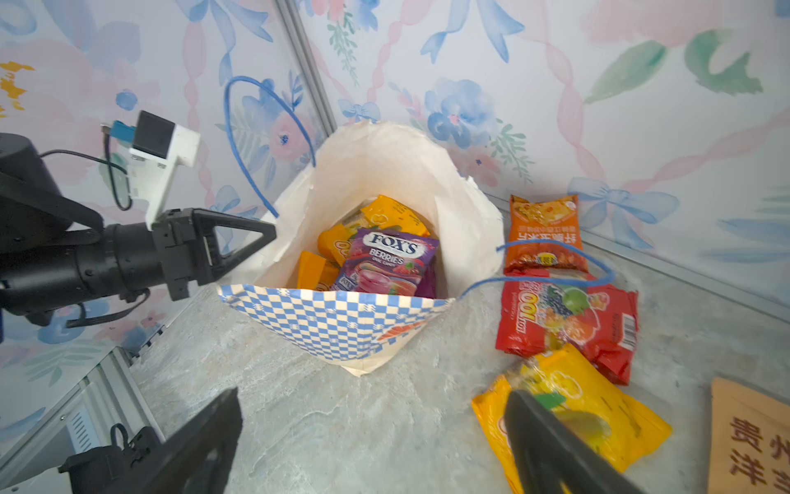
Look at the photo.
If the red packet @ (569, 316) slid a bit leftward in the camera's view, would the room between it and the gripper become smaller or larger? Smaller.
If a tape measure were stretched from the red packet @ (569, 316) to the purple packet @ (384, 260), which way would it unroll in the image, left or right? Left.
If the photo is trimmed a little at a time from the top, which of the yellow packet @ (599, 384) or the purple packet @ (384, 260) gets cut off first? The purple packet.
